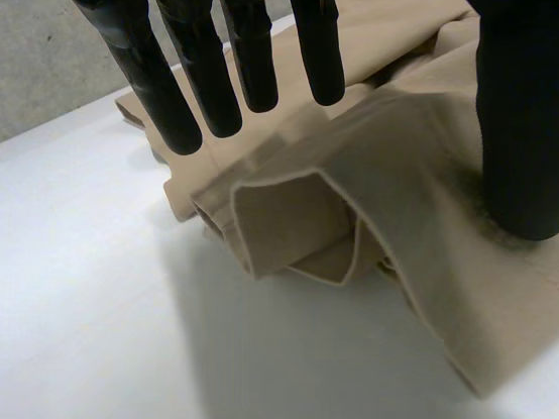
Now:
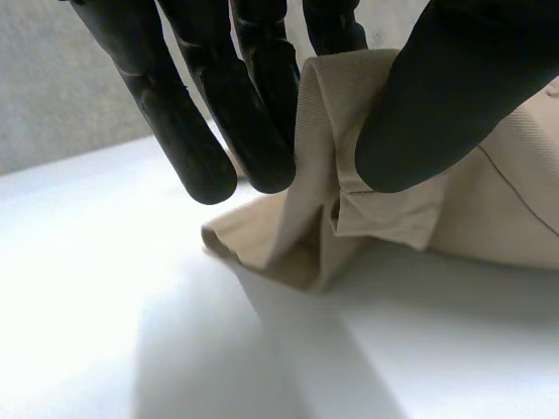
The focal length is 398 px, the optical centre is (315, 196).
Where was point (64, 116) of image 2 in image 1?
out of view
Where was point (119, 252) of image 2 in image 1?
[29, 249]
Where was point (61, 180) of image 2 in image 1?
out of view
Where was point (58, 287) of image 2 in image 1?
out of view
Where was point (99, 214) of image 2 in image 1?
[7, 210]
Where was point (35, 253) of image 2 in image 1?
out of view
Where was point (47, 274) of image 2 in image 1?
out of view
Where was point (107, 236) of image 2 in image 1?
[15, 234]
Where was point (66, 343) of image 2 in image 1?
out of view
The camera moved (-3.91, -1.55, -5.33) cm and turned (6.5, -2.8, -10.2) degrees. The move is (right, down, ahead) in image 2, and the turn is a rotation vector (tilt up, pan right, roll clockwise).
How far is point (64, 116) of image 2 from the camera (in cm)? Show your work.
In image 1: out of view, so can't triangulate
Depth by eye ≈ 62.8 cm
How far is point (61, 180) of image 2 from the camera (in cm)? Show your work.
In image 1: out of view, so can't triangulate
Depth by eye ≈ 56.4 cm
